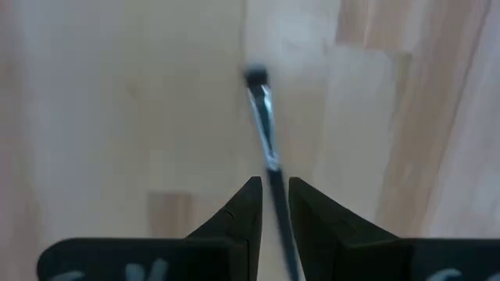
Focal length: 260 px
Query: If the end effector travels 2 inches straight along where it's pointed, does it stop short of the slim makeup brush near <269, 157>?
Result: no
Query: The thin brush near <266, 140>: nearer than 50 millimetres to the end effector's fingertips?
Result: yes
